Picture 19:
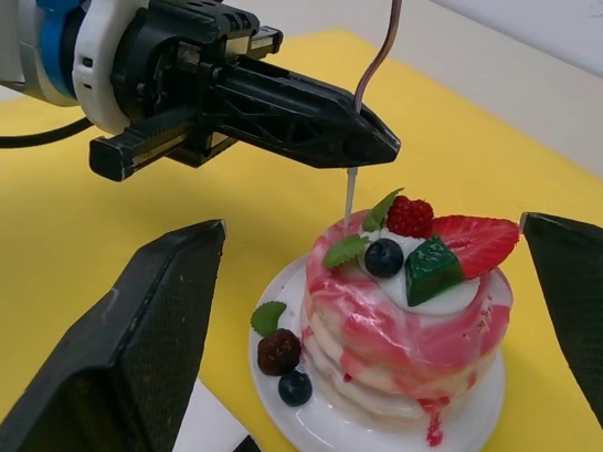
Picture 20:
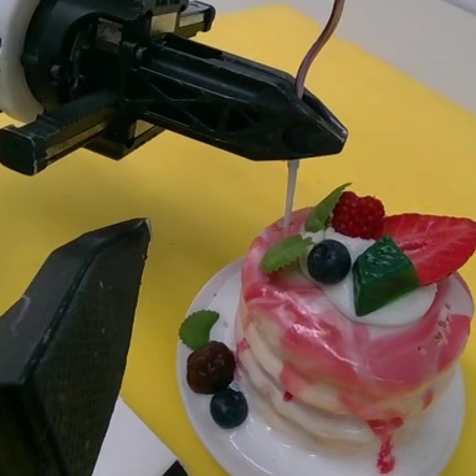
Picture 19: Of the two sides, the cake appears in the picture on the right.
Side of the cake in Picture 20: right.
